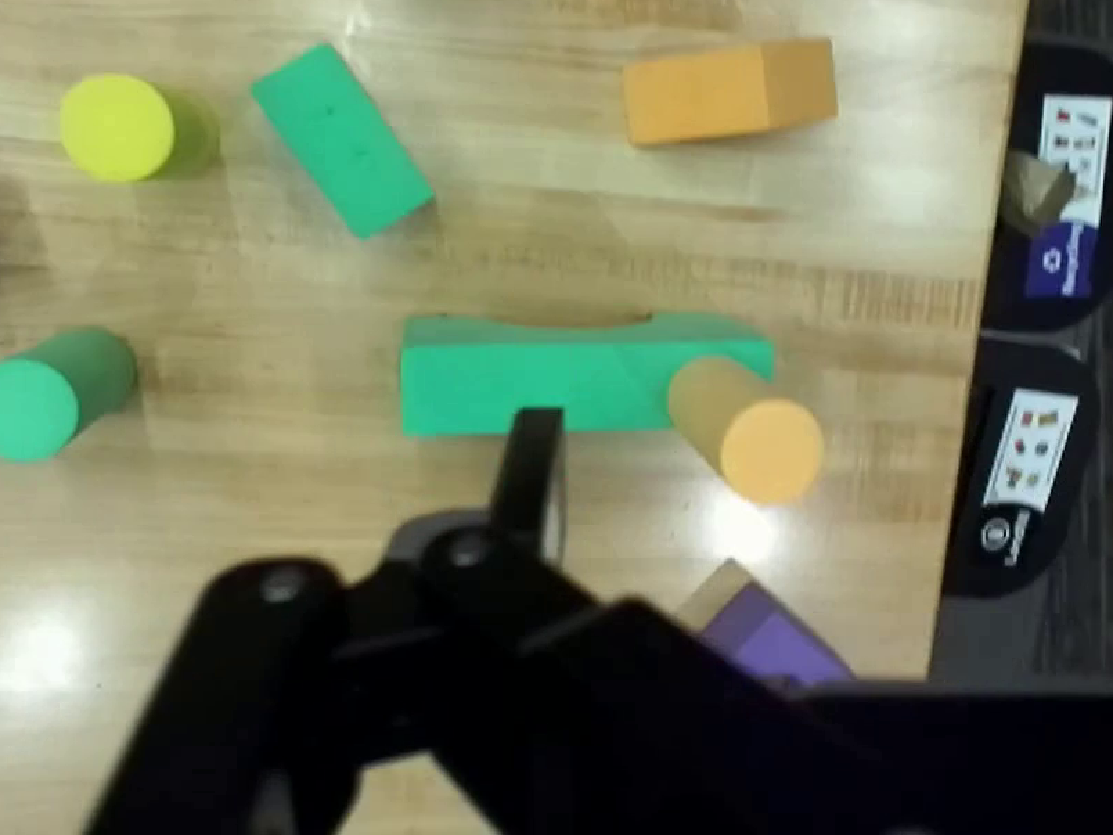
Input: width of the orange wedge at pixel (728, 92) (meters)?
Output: 0.038 m.
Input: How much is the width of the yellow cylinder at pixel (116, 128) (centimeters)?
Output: 3.5 cm.
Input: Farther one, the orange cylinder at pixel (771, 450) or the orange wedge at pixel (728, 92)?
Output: The orange wedge.
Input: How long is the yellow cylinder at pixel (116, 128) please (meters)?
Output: 0.062 m.
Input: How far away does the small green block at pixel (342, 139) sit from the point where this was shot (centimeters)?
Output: 40.9 cm.
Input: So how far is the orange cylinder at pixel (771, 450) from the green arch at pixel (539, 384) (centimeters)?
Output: 10.4 cm.
